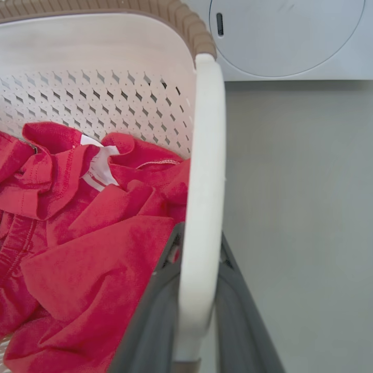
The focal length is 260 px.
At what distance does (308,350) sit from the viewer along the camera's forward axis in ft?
0.567

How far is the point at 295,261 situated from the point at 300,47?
0.574 feet

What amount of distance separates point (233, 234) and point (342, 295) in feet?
0.292

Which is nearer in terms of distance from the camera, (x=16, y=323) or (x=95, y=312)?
(x=95, y=312)

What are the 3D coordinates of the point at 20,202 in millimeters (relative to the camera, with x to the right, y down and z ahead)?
(-144, 14, 226)

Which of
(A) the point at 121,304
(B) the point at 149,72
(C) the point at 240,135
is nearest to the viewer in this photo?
(A) the point at 121,304

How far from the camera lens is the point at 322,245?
0.630 ft

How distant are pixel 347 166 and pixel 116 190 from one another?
7.25 inches

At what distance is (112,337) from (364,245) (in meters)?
0.186

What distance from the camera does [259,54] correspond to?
235mm

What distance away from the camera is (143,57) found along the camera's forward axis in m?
0.176

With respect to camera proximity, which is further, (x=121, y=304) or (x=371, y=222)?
(x=371, y=222)

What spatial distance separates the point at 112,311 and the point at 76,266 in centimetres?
3.7

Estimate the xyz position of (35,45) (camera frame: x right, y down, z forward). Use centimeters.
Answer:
(-10.6, -9.9, 19.0)

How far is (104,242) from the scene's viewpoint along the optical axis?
16.3cm

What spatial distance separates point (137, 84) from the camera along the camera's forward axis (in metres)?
0.196

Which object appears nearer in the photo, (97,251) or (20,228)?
(97,251)

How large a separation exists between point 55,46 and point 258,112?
174 millimetres

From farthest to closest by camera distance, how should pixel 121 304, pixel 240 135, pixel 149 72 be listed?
pixel 240 135 → pixel 149 72 → pixel 121 304

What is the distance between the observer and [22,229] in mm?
224

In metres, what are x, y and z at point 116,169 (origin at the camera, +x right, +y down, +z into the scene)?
(-0.060, -0.014, 0.223)

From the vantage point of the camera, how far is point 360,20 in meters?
0.191

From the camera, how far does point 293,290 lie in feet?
0.610
